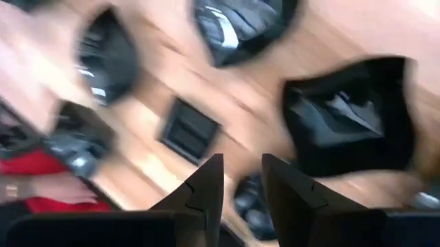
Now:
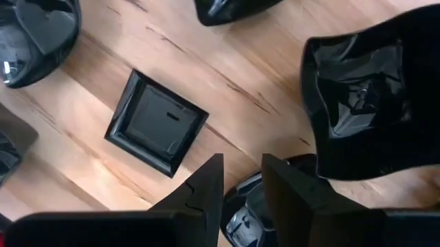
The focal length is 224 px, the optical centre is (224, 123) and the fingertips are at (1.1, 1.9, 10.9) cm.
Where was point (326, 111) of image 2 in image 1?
[306, 129]
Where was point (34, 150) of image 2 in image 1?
[115, 145]
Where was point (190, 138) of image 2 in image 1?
[210, 141]
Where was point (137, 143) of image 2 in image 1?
[177, 143]
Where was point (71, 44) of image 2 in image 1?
[135, 78]
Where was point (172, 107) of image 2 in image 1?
[199, 120]
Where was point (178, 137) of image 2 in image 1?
[202, 140]
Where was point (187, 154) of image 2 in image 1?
[209, 151]
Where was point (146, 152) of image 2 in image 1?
[183, 150]
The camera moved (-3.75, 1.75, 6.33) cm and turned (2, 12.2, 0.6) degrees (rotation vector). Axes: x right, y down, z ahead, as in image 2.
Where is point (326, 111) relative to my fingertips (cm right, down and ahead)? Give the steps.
In image 1: (306, 129)
Lens distortion: small
With the camera's turn undone = (306, 129) rotated by (-2, -12.2, -0.6) degrees = (255, 136)
Shift in x = 255 - 326 = -71 px
Pixels from centre = 255 - 224 = 31 px
Depth = (focal length * move right - pixels from centre * move ahead) / shift = (224 * (-3.75) - 31 * 6.33) / (-71) = (-840 - 196.23) / (-71) = -1036.23 / (-71) = 14.6 cm
Right of the camera = (x - centre x) * depth / focal length = (326 - 224) * 14.6 / 224 = 6.6 cm
Down from the camera = (y - centre y) * depth / focal length = (111 - 123) * 14.6 / 224 = -0.8 cm
From the fingertips = (right, down, depth) - fingertips = (6.6, -0.8, 14.6) - (1.1, 1.9, 10.9) = (5.5, -2.7, 3.7) cm
Is that point where the fingertips would close? no
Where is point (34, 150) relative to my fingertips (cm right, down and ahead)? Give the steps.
In image 1: (115, 145)
Lens distortion: small, but the point shifts too little to triangulate reliably
Depth ~ 21.1 cm
Right of the camera ~ -18.2 cm
Down from the camera ~ 2.6 cm
From the fingertips = (right, down, depth) - fingertips = (-18.2, 2.6, 21.1) - (1.1, 1.9, 10.9) = (-19.3, 0.7, 10.2) cm
Is that point where the fingertips would close? no
